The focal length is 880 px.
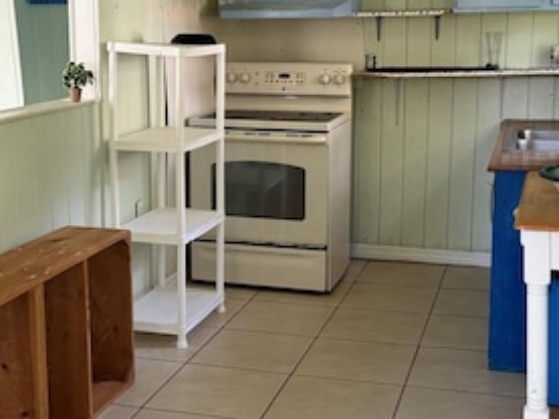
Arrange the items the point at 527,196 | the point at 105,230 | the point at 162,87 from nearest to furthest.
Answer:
the point at 527,196 → the point at 105,230 → the point at 162,87

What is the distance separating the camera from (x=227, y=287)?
4.55 metres

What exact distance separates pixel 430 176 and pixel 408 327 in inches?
45.5

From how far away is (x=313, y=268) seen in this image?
4415 mm

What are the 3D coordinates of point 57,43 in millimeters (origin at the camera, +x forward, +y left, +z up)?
(3814, 975, 731)

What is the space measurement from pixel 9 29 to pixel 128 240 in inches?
47.8

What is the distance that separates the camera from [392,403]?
3.24 m

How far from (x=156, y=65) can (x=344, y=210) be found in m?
1.31

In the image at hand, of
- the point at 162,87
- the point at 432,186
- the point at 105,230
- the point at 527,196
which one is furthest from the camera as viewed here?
the point at 432,186

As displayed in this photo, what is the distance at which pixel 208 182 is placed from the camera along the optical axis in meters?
4.41

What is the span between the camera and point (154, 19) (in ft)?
13.5

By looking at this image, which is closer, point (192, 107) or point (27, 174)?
point (27, 174)

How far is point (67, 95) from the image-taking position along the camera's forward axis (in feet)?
12.3

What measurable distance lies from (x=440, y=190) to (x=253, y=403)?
2.10 metres

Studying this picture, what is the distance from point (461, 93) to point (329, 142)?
3.01 feet

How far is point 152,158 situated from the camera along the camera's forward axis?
4.15 m

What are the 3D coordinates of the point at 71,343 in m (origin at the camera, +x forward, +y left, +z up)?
(3.05, 0.72, -0.46)

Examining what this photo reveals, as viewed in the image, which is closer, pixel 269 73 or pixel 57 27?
pixel 57 27

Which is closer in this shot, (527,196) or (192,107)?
(527,196)

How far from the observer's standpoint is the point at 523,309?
3.47 metres

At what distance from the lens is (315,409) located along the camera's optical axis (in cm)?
319

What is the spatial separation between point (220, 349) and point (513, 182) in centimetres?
138

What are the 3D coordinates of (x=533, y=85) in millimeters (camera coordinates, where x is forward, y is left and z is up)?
(4649, -1331, 653)
